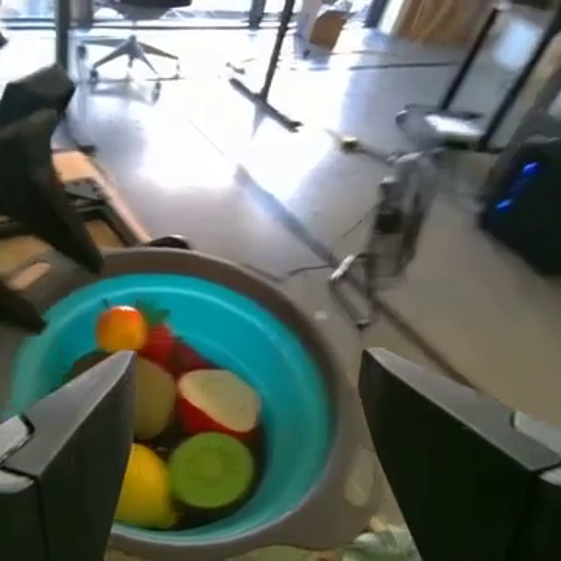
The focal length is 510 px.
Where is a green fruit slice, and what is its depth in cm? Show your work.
Position in the image: (211, 465)
Edges: (170, 471), (253, 471)
Size in pixels = 253 − 170 = 83 px
Actual size ≈ 4.6 cm
Depth = focal length × actual size / size in pixels = 510 × 4.6 / 83 = 28.3 cm
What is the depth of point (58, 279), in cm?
30.8
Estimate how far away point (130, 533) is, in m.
0.21
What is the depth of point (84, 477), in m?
0.07
